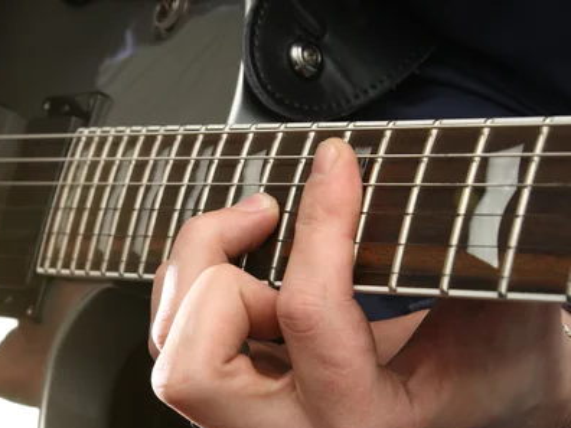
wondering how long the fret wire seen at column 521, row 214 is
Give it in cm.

5.3

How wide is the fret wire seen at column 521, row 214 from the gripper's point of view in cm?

0.3

